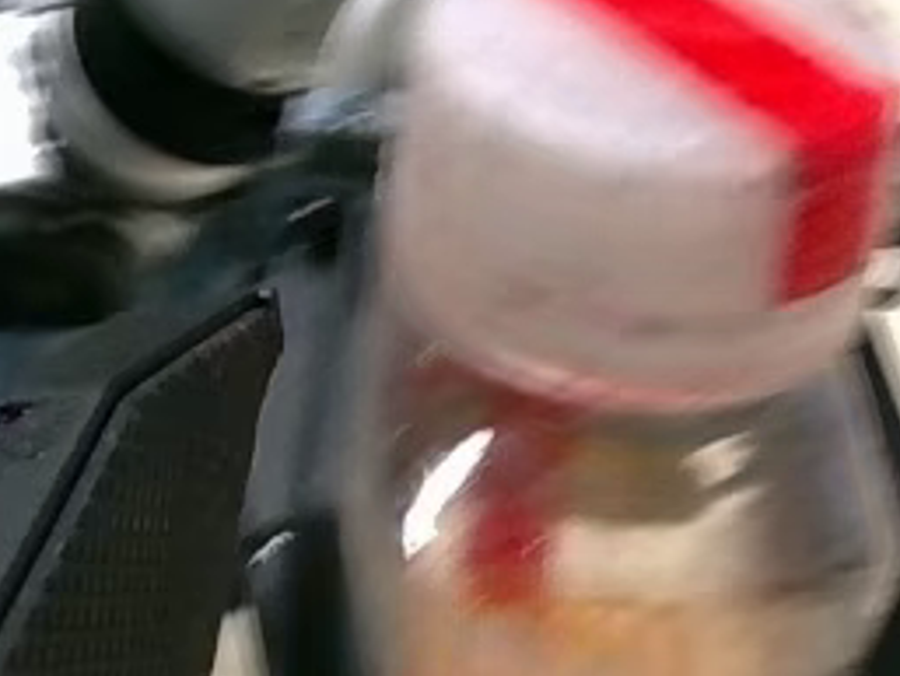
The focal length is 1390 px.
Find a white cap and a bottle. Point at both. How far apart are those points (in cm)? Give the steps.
White cap: pixel (646, 145), depth ~ 8.6 cm
Bottle: pixel (569, 320), depth ~ 9.2 cm
Offset across the image ~ 1.2 cm
Depth offset = 9.2 - 8.6 = 0.6 cm
Total distance = sqrt(offset across the image**2 + depth offset**2) = sqrt(1.2**2 + 0.6**2) = 1.3 cm
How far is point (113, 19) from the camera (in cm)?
29.2
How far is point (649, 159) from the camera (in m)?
0.085
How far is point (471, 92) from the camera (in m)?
0.090
